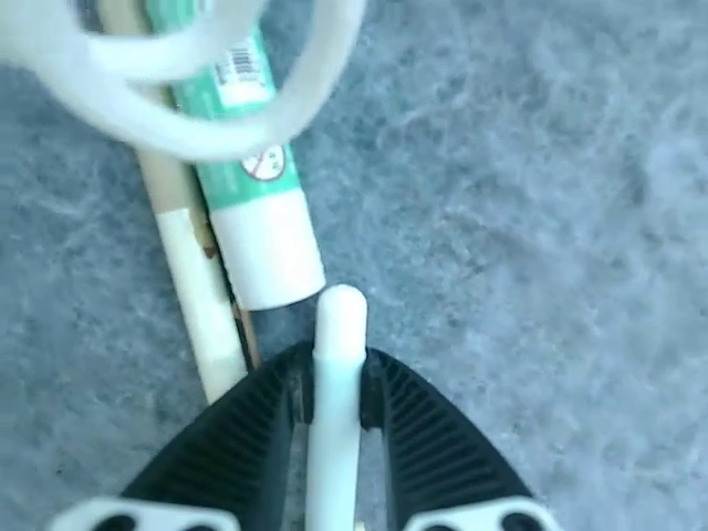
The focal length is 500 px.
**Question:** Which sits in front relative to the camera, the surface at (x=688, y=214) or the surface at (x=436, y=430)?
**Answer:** the surface at (x=436, y=430)

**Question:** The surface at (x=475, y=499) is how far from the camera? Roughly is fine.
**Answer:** 8 centimetres

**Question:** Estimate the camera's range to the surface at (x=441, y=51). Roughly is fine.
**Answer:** 11 centimetres

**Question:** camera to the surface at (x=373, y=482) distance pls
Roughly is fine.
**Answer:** 13 centimetres

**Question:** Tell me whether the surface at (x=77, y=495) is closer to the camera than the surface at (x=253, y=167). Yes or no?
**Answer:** no

